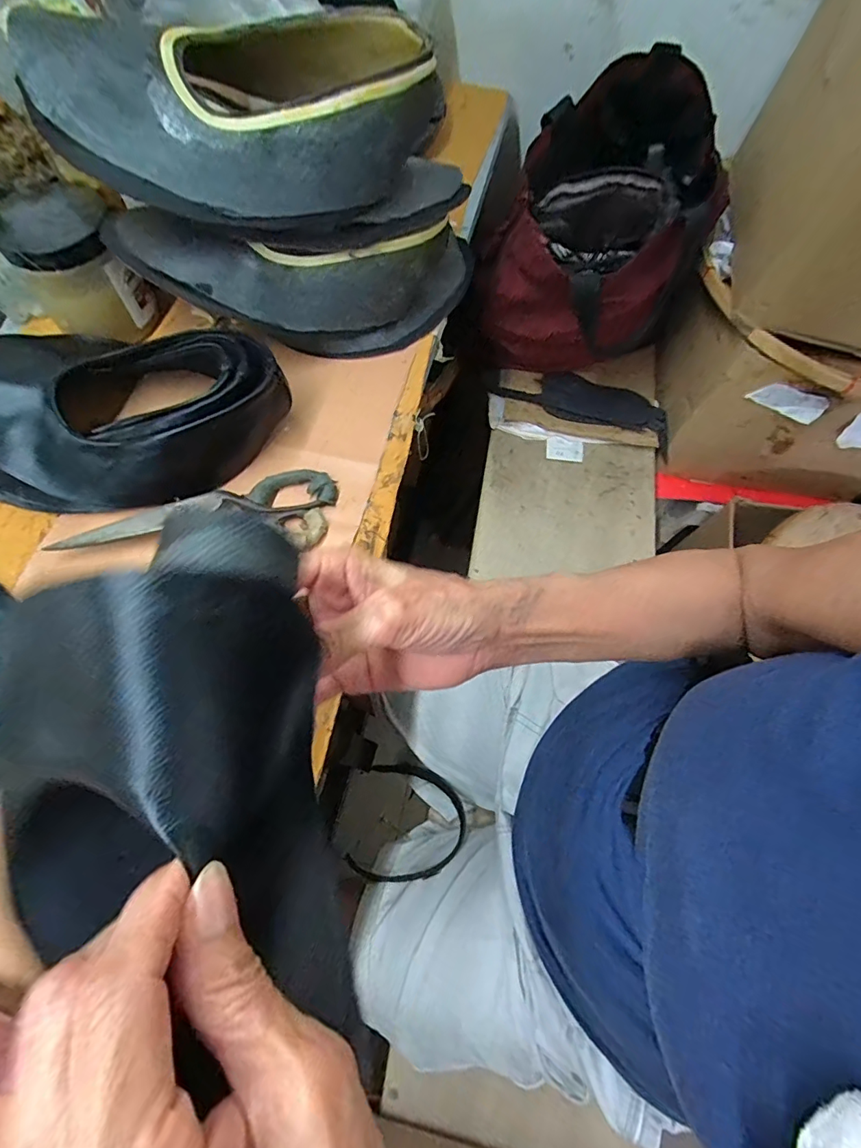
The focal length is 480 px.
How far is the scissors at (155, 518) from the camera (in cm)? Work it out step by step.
Opposite edges: (47, 545), (319, 542)
Physical span parallel to the image plane ≈ 21.4 cm
Apparent span = √((319 - 47)² + (545 - 542)²) = 272 px
Depth = focal length · physical span / apparent span = 480 · 21.4 / 272 = 37.8 cm
